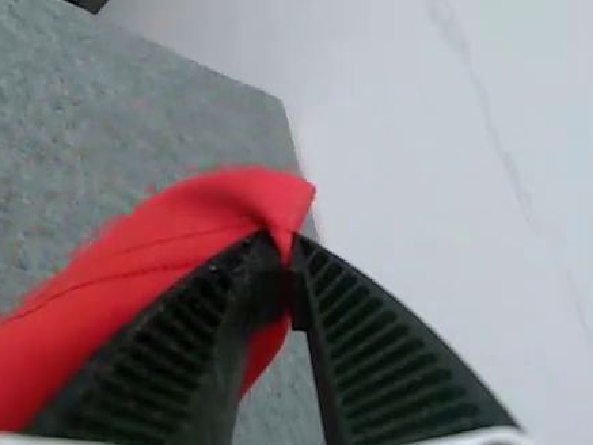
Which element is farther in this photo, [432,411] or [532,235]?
[532,235]

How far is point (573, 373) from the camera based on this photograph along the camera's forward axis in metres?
0.491

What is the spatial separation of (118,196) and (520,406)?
375 mm

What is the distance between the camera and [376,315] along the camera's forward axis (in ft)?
0.351

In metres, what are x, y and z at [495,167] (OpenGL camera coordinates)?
(0.181, 0.050, -0.557)

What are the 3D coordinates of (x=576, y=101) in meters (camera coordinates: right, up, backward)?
(0.233, 0.101, -0.509)

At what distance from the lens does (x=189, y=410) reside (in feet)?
0.300

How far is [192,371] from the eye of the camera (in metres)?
0.100

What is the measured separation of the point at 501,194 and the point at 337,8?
33.5cm

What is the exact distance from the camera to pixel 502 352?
53.5 centimetres

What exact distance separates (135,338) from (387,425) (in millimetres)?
43

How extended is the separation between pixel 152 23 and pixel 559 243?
804 mm

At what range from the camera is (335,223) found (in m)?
0.687

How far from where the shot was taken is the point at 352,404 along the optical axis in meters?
0.092

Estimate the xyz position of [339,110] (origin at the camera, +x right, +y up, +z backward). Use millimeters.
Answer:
(51, 132, -717)

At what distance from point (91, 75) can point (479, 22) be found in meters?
0.372

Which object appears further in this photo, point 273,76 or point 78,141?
point 273,76

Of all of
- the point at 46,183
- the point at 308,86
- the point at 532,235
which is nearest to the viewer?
the point at 46,183

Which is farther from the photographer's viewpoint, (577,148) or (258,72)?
(258,72)

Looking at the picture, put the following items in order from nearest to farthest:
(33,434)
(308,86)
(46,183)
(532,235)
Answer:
(33,434), (46,183), (532,235), (308,86)

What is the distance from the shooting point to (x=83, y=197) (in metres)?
0.491

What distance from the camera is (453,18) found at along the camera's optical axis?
61.0 cm

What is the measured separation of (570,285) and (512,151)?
12.7cm
